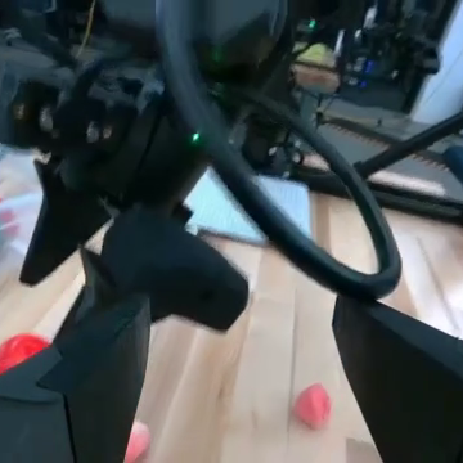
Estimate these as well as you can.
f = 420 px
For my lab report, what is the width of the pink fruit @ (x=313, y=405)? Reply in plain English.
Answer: The pink fruit @ (x=313, y=405) has a width of 2.7 cm.
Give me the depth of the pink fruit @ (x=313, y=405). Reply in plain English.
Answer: The pink fruit @ (x=313, y=405) sits 31.3 cm from the camera.
